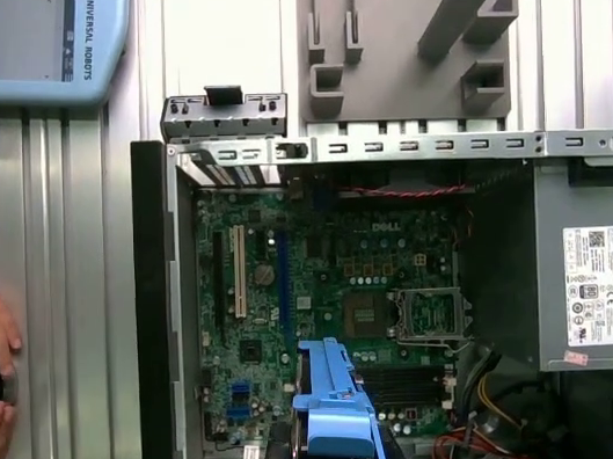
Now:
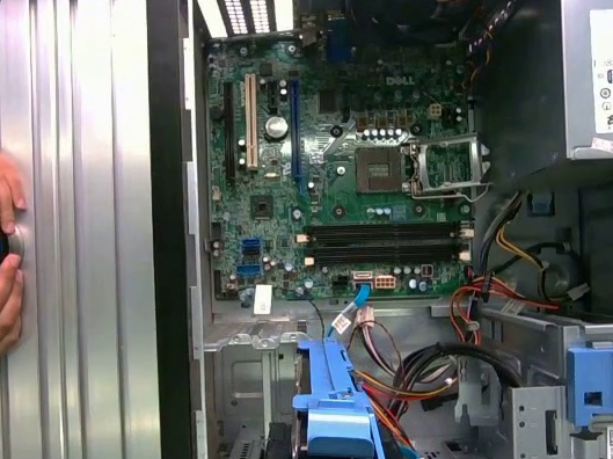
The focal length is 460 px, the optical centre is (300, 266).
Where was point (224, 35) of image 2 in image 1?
[212, 185]
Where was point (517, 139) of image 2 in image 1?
[497, 315]
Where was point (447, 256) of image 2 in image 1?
[431, 398]
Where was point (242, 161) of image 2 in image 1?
[231, 308]
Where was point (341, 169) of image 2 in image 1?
[328, 315]
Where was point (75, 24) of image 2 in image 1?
[68, 164]
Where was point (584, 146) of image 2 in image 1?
[557, 359]
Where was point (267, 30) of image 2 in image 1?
[254, 183]
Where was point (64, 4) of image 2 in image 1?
[56, 142]
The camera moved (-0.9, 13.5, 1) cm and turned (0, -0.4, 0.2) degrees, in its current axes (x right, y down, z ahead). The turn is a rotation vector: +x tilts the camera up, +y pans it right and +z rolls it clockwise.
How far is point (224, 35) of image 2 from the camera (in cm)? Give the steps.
Match in image 1: (212, 185)
Lens distortion: small
With the camera's turn undone = (212, 185) rotated by (0, 0.4, -0.2) degrees = (215, 185)
Parallax in y = 185 - 35 = 150 px
Pixels from centre = 185 - 266 = -81 px
Depth = (focal length * move down - pixels from centre * move ahead) / parallax = (460 * 13.5 - (-81) * 1) / 150 = (6210 - (-81)) / 150 = 6291 / 150 = 41.9 cm
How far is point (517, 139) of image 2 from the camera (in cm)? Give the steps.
Match in image 1: (497, 315)
Lens distortion: small
With the camera's turn undone = (497, 315) rotated by (0, 0.4, -0.2) degrees = (501, 314)
Parallax in y = 314 - 139 = 175 px
Pixels from centre = 314 - 266 = 48 px
Depth = (focal length * move down - pixels from centre * move ahead) / parallax = (460 * 13.5 - 48 * 1) / 175 = (6210 - 48) / 175 = 6162 / 175 = 35.2 cm
